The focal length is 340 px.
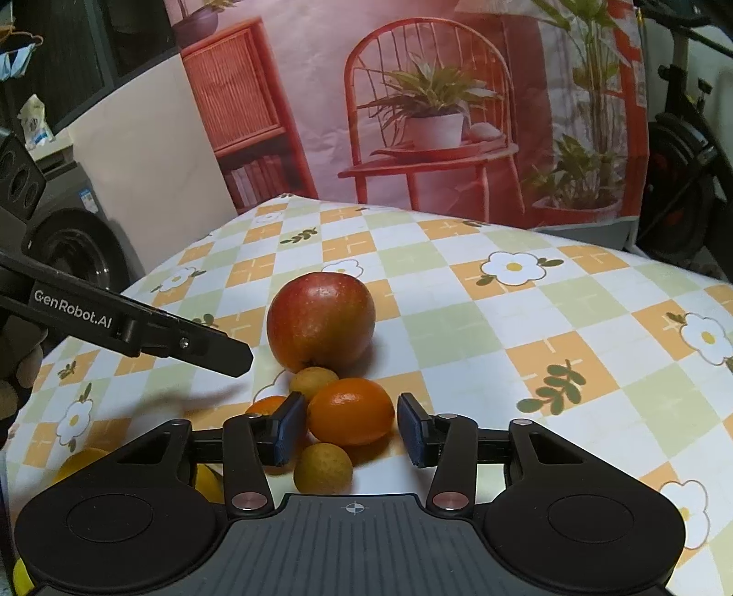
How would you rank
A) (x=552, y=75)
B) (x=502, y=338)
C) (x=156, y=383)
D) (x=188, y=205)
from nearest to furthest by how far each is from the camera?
(x=502, y=338) → (x=156, y=383) → (x=552, y=75) → (x=188, y=205)

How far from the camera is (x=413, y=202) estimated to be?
2.811ft

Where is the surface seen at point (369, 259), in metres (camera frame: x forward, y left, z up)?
(0.329, -0.019, 0.057)

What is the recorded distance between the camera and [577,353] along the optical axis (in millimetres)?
181

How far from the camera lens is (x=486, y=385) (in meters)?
0.18

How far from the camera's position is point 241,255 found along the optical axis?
0.42 meters

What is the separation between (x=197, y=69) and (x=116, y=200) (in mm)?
740

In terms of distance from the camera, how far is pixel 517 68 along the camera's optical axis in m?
0.62

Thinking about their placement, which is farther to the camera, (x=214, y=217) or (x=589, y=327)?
(x=214, y=217)

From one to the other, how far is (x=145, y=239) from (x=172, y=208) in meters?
0.20

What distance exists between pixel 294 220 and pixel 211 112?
0.47 metres

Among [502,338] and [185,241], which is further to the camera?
[185,241]

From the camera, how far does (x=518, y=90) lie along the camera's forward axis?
66.0cm

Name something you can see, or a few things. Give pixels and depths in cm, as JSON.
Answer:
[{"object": "checked tablecloth", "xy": [481, 321], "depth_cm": 22.8}, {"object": "red apple", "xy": [320, 321], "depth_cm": 18.7}, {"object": "small yellow fruit", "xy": [313, 381], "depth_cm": 18.1}, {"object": "orange", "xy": [350, 412], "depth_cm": 15.5}]

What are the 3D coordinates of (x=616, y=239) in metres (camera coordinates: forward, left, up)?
(0.933, -0.963, 0.288)

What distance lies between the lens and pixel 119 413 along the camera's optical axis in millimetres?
231

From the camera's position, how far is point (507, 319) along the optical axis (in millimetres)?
222

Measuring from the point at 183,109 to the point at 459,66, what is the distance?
2.905 ft
